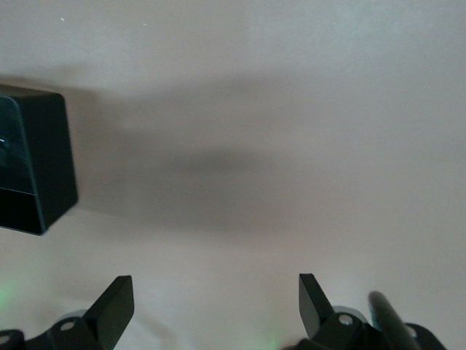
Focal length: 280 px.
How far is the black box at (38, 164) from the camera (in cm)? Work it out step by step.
Actual span ≈ 24.3 cm
Edges: (38, 91), (38, 234)
Span in the image = 234 - 91 = 143 px
Distance = focal length * actual span / span in the image = 280 * 24.3 / 143 = 47.6 cm
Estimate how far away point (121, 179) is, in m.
0.545
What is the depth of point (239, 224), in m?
0.535
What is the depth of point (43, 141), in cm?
45.4
